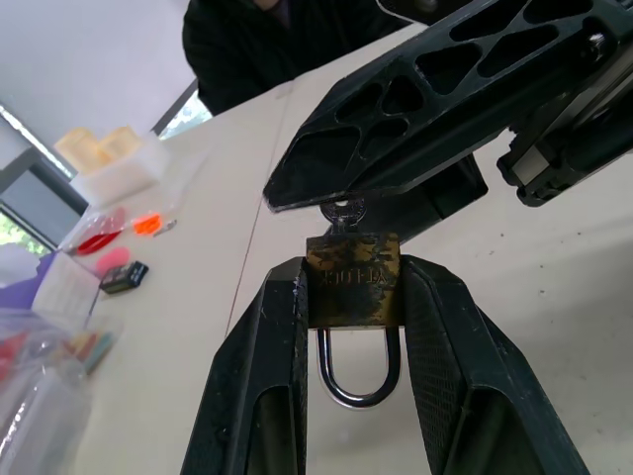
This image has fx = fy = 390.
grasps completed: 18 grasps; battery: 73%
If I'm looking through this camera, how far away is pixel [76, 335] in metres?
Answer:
about 0.360 metres
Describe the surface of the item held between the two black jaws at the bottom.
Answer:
It is a dull gold-brown with dark, blotchy patches and raised lettering.
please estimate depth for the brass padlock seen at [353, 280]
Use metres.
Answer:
about 0.094 metres
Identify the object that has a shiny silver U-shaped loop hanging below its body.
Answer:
It is a padlock, held upside down.
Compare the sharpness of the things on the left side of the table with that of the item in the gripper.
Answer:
The things on the left are blurrier, while the item in the gripper is in sharper focus.
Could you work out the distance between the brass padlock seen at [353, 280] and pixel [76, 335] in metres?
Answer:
about 0.364 metres
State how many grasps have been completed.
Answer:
18 grasps have been completed.
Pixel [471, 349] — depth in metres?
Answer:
about 0.063 metres
